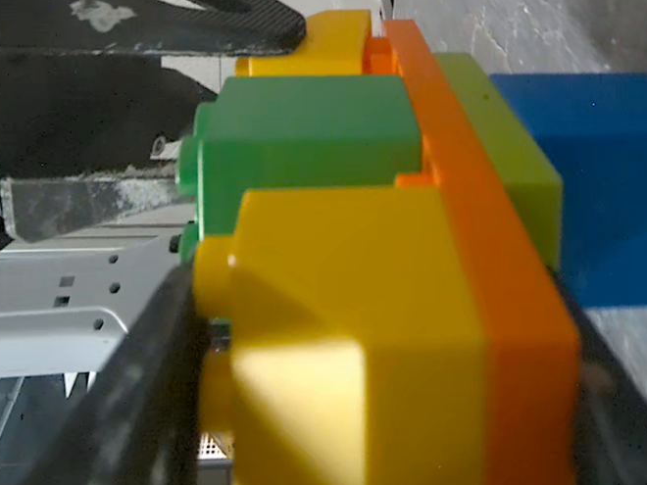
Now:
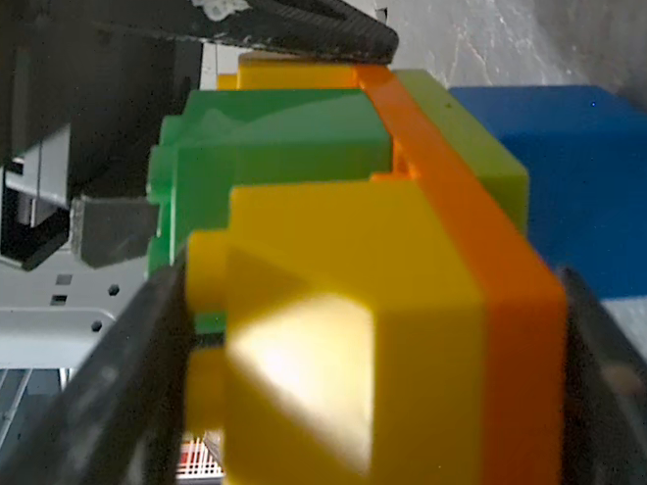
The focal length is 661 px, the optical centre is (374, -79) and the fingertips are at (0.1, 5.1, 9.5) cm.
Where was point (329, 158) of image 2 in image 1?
[354, 157]
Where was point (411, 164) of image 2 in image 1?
[436, 166]
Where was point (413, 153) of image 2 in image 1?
[440, 153]
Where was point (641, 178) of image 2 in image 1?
out of view
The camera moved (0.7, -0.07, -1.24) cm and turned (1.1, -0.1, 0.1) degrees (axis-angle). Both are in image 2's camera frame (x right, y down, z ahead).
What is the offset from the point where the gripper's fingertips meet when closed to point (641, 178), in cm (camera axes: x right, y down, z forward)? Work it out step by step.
Same point in image 1: out of view, so can't triangulate
Estimated depth: about 13.3 cm
Right of the camera: about 5.4 cm
Down from the camera: about 4.9 cm
Offset = (right, down, depth) - fingertips = (5.4, 4.9, 13.3) - (0.1, 5.1, 9.5) = (5.3, -0.2, 3.8) cm
Would the fingertips close on that exact spot? no
